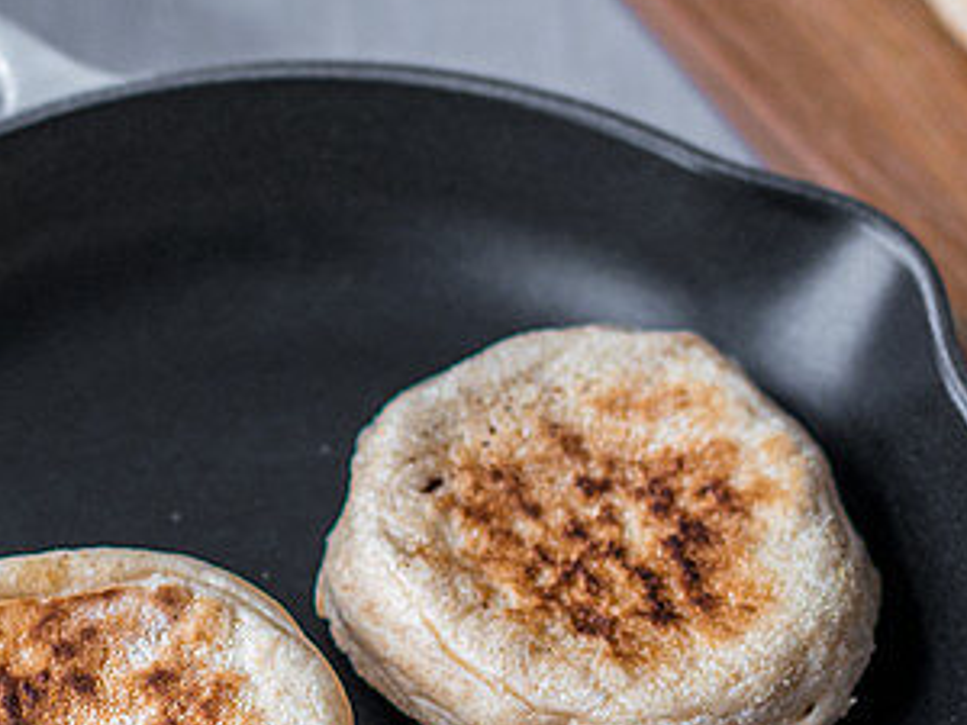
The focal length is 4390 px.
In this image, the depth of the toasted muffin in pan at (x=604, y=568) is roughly 0.719 m.
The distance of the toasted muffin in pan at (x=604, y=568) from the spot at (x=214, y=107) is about 0.120 m.
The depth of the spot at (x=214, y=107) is 0.778 m.
